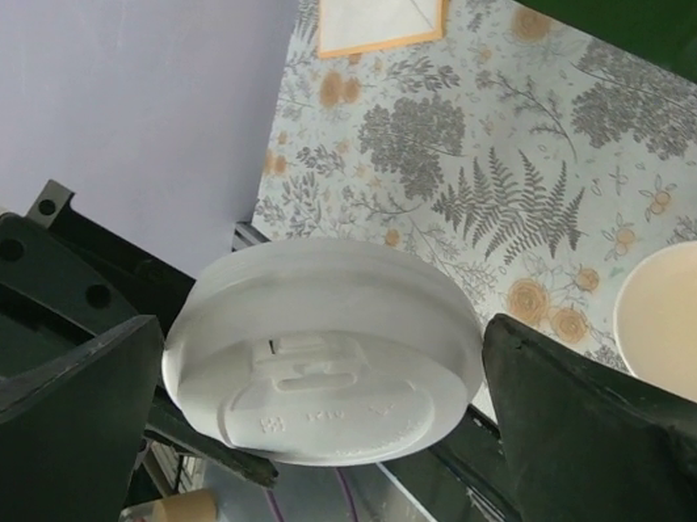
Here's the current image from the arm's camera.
you're the gripper. is the white lid @ column 323, row 369 less than 2.9cm from your fingertips?
A) Yes B) No
Answer: A
